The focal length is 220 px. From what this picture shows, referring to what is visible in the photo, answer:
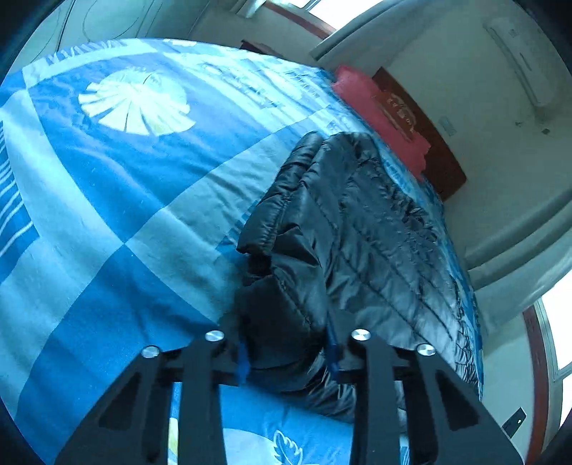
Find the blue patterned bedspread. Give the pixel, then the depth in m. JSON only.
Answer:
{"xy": [107, 186], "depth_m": 0.103}

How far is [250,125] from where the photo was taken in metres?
0.24

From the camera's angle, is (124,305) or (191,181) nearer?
(124,305)

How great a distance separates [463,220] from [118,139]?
1729 millimetres

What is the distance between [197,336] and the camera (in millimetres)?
107

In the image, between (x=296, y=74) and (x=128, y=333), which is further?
(x=296, y=74)

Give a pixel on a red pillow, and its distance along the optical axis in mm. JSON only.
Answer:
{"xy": [375, 108], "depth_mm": 1040}

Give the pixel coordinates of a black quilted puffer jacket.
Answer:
[358, 229]

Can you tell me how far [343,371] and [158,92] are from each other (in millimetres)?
279

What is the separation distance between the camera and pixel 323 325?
95 millimetres

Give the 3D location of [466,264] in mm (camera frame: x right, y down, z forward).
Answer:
(944, 130, 870)

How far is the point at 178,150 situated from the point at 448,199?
196.5cm

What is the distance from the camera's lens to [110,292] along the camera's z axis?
84mm

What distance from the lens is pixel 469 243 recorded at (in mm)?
1015

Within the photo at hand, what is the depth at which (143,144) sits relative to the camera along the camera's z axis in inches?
5.20

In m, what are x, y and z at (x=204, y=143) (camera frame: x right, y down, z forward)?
(-0.077, -0.088, 0.176)

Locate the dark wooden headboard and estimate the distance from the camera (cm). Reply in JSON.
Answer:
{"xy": [429, 143], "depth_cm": 127.5}

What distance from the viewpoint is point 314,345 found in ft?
0.31

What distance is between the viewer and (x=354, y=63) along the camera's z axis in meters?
1.13

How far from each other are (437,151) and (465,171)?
365 mm

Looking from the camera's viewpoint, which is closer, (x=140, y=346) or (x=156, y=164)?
(x=140, y=346)
